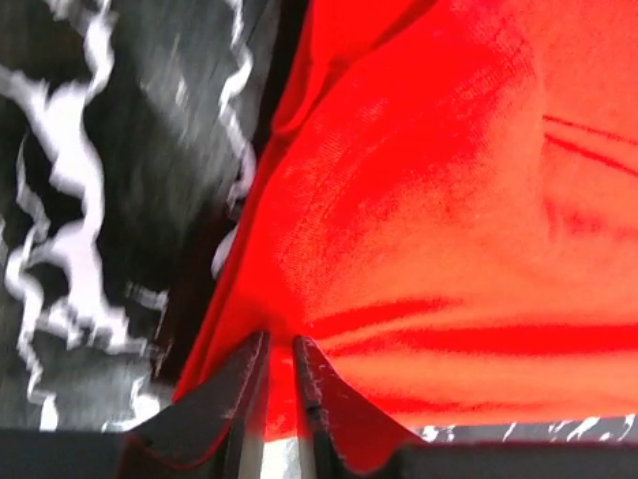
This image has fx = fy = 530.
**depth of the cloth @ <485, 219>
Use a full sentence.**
The depth of the cloth @ <485, 219> is 158 millimeters.

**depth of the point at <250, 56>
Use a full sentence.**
The depth of the point at <250, 56> is 117 millimeters.

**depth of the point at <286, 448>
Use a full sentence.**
The depth of the point at <286, 448> is 174 millimeters.

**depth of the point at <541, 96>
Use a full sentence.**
The depth of the point at <541, 96> is 151 millimeters.

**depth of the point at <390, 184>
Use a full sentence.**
The depth of the point at <390, 184> is 144 millimeters.

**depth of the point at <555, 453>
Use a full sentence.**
The depth of the point at <555, 453> is 34 millimeters.

